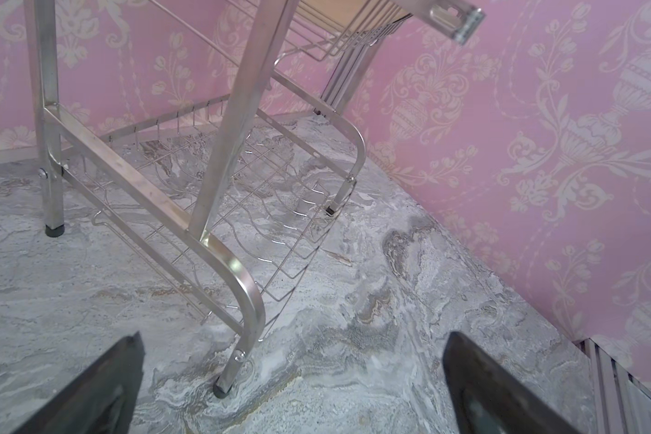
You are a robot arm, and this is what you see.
In the plane normal to the approach direction, the tool must move to align with the rack at (246, 102) by 0.02 metres to the left and 0.05 metres up.
Counting only the direction the gripper points, the rack at (246, 102) is ahead of the jaw tips by 0.09 metres.
